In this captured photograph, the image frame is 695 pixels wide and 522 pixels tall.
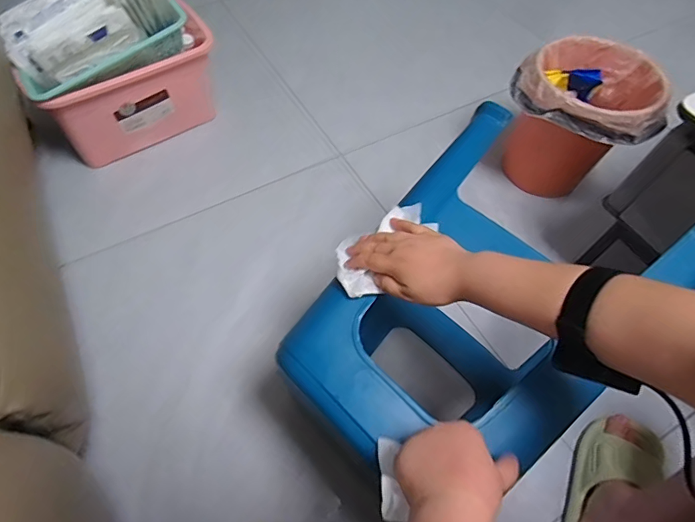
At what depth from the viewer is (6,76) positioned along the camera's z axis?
71.9cm

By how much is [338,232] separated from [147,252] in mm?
387

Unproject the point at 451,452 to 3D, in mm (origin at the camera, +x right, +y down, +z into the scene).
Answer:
(85, 159, 393)

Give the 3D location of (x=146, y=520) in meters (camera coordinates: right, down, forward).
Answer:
(-0.296, 0.374, 0.649)

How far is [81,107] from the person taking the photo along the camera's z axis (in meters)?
0.84

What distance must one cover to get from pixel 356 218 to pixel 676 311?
671 mm

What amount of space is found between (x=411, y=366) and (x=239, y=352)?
30.8cm

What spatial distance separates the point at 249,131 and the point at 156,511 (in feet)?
2.69

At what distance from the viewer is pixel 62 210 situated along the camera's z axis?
92.3 cm

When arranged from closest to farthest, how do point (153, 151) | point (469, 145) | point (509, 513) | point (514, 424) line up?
point (514, 424), point (469, 145), point (509, 513), point (153, 151)

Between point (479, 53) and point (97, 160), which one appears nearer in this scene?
point (97, 160)

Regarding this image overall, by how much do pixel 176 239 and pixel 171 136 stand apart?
34.7cm

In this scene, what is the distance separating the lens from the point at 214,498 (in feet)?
2.25

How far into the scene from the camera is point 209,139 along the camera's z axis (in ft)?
3.50

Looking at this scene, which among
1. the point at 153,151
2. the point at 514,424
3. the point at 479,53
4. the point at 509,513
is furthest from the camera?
the point at 479,53

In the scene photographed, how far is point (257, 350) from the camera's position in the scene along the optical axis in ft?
2.63

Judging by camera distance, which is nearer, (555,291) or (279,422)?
(555,291)

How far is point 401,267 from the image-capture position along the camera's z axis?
0.50 metres

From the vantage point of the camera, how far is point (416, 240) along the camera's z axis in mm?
514

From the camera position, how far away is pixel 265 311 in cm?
83.9

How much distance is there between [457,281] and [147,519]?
572 millimetres

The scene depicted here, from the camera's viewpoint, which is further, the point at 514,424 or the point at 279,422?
the point at 279,422

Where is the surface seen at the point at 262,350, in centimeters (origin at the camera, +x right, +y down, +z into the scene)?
(-15.8, 15.9, 80.5)
